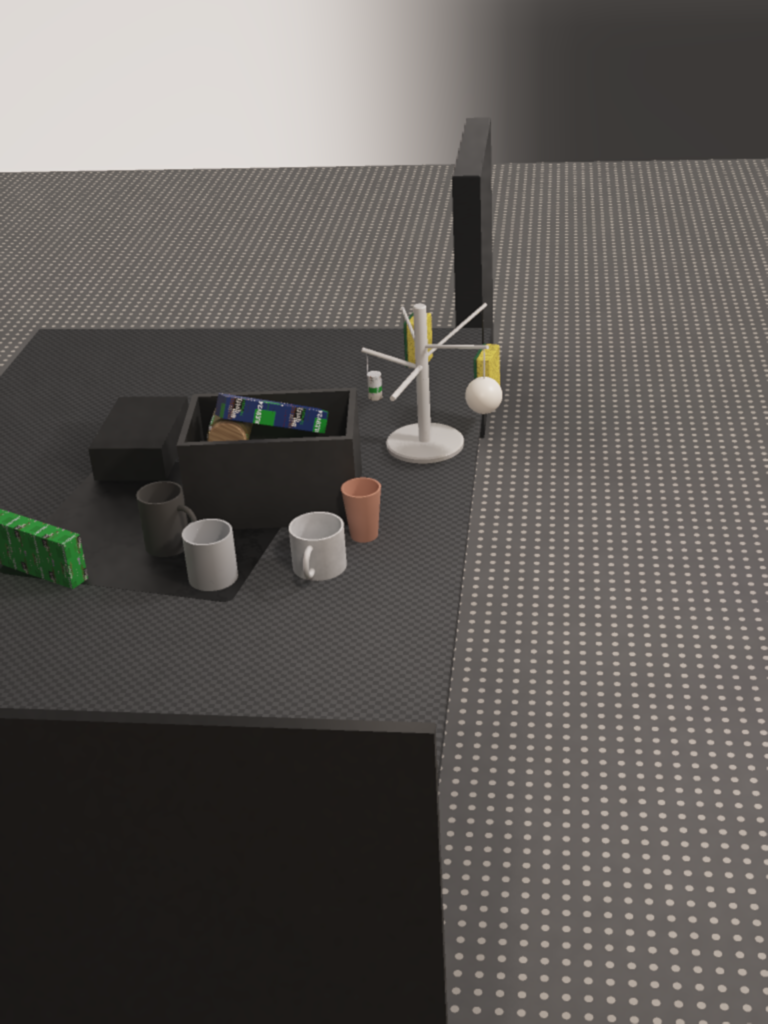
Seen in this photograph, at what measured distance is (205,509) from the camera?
93.13 inches

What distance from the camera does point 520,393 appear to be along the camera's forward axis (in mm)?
4409

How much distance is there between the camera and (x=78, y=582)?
7.391 ft

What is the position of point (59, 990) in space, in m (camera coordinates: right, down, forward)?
(-0.471, 0.695, 1.965)

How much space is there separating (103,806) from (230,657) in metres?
0.365

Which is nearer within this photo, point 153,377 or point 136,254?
point 153,377

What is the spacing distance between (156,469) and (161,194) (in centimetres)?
421.9

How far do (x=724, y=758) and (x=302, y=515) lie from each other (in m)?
1.164

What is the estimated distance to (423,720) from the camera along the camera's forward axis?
1911 mm

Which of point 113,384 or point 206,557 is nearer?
point 206,557

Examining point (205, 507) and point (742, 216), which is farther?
point (742, 216)

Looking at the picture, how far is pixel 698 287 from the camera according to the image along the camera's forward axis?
5108 mm

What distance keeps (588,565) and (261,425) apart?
4.302 feet

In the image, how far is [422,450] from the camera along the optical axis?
2.571m

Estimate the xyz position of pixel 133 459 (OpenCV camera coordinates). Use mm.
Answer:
(-469, -98, 2532)

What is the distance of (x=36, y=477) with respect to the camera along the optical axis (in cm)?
258.8

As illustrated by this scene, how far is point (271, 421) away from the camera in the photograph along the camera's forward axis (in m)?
2.355

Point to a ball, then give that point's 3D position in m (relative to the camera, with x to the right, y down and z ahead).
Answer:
(483, 395), at (0.179, -0.210, 2.434)
